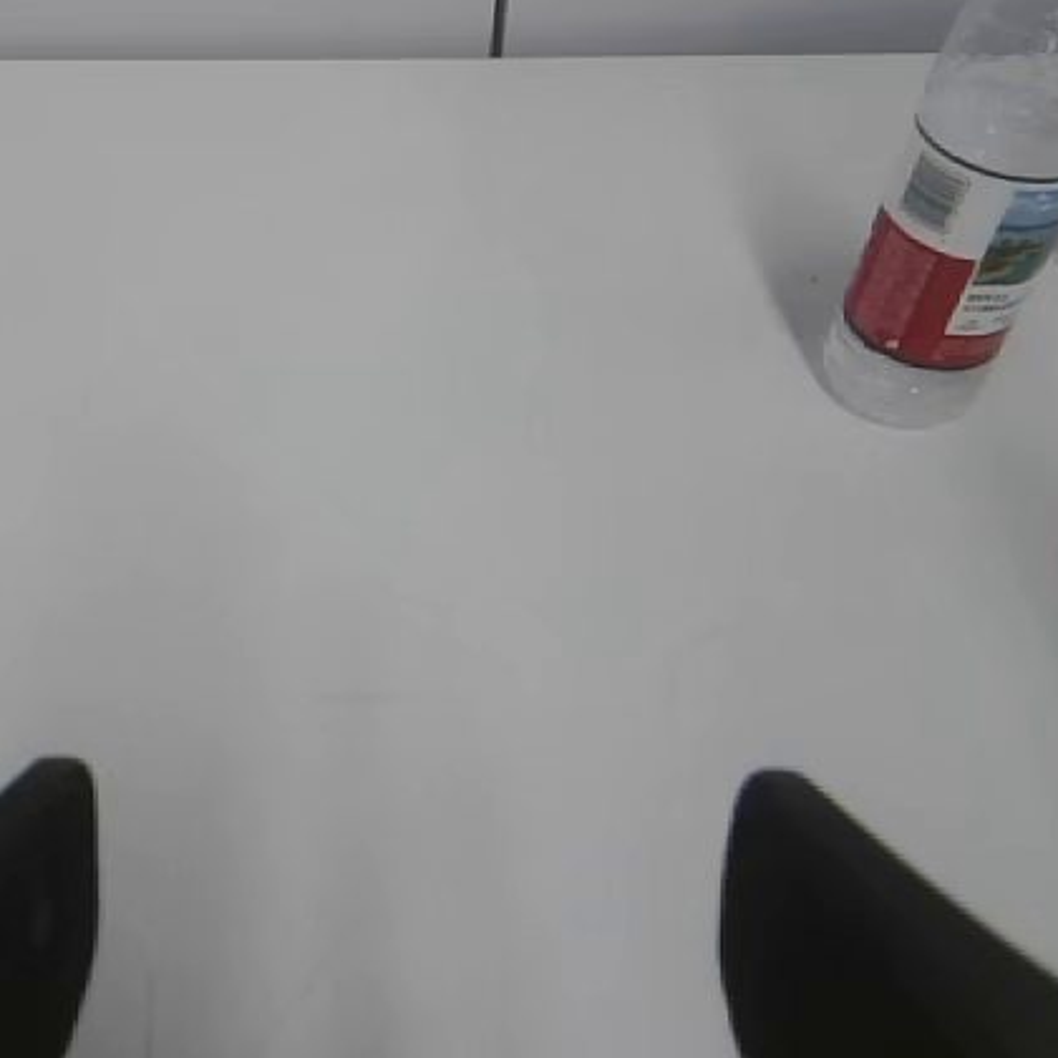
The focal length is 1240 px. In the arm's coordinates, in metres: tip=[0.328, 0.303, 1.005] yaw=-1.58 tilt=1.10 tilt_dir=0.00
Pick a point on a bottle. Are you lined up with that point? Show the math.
Bottle: pixel (968, 210)
Where the gripper would land if lowered straight down: below the picture
Error right in the picture: about 0.184 m
Error up in the picture: about 0.301 m
Picture right, in the arm's axes = (cos(yaw), sin(yaw)) = (cos(-1.58), sin(-1.58)) = (-0.009, -1.000)
Picture up, in the arm's axes = (-sin(yaw), cos(yaw)) = (1.000, -0.009)
Move = error right * picture right + error up * picture up = 0.184 * (-0.009, -1.000) + 0.301 * (1.000, -0.009) = (0.299, -0.187) m
Target = tip + move = (0.328, 0.303) + (0.299, -0.187) = (0.627, 0.116) m
Length of the move = sqrt(0.299^2 + (-0.187)^2) = 0.353 m
Lined up (within 0.02 m)? 0.353 >= 0.02, so no
